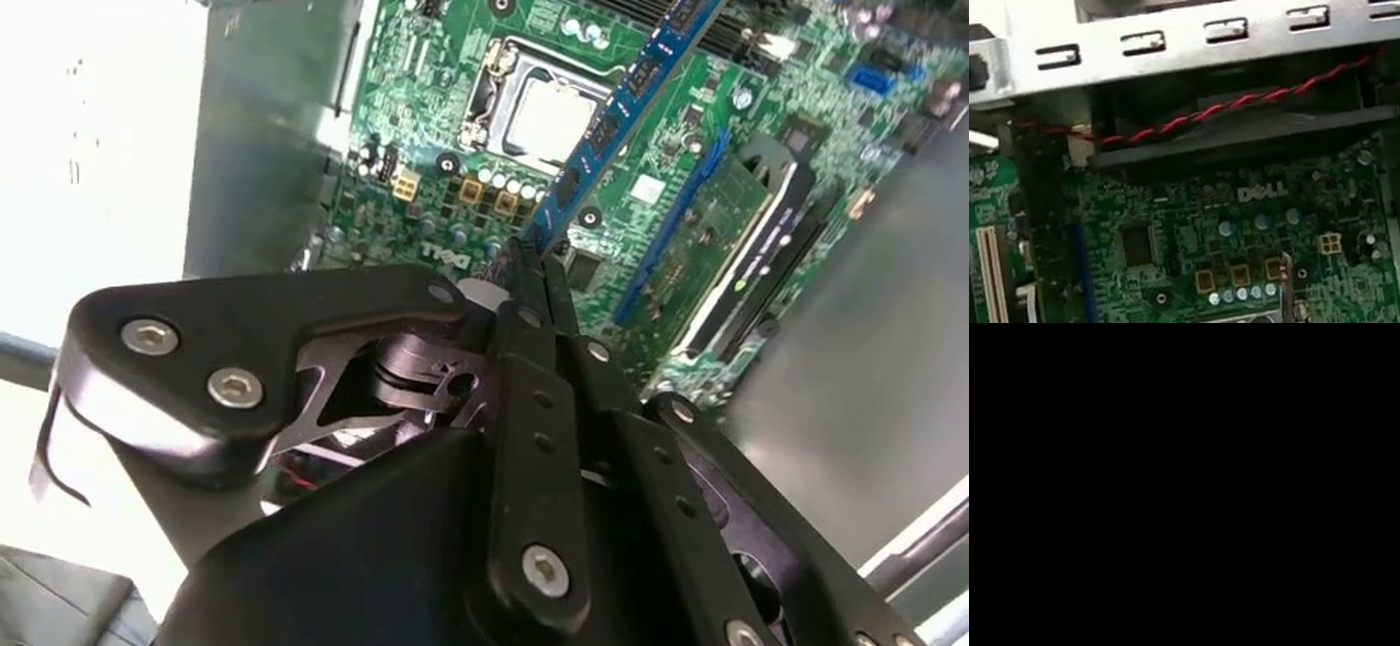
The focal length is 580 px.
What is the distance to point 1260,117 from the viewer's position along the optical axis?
6.50 inches

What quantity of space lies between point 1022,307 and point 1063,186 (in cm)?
7.2

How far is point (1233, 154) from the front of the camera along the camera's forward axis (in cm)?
21.0

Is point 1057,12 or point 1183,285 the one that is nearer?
point 1183,285

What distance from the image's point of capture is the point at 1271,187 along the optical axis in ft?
1.00

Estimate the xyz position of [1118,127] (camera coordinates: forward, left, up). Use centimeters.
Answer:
(17.1, 1.8, 0.9)

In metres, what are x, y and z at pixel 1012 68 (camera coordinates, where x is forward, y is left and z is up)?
(0.157, 0.044, 0.024)

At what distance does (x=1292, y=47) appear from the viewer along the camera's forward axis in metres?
0.15

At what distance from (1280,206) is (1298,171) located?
0.02m

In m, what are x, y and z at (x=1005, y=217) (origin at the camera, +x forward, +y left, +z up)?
(0.313, 0.093, -0.029)

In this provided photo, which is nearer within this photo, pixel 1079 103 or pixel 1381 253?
pixel 1079 103

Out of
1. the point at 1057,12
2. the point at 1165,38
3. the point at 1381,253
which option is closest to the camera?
the point at 1165,38

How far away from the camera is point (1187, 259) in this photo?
12.02 inches

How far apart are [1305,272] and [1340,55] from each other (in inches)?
6.46

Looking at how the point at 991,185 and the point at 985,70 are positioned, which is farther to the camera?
the point at 991,185

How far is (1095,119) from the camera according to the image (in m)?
0.17

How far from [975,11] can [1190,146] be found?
0.23 m

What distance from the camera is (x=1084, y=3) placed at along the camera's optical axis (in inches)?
13.28

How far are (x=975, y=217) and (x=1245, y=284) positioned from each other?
145mm

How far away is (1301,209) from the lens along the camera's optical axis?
0.30 m

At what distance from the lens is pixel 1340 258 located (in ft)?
0.98

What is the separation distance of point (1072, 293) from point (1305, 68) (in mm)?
164

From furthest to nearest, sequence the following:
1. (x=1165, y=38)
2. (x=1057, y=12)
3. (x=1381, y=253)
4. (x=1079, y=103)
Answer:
(x=1057, y=12) → (x=1381, y=253) → (x=1079, y=103) → (x=1165, y=38)
